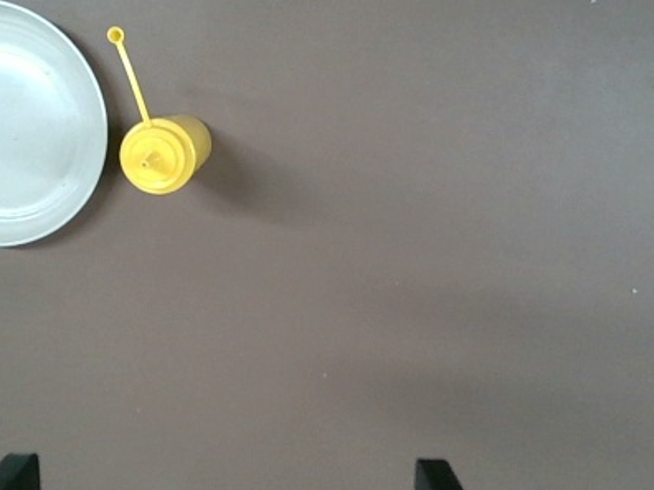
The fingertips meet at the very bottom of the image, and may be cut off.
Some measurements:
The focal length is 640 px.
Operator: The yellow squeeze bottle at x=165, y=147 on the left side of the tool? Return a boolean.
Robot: true
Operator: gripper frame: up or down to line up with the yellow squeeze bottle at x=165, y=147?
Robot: up
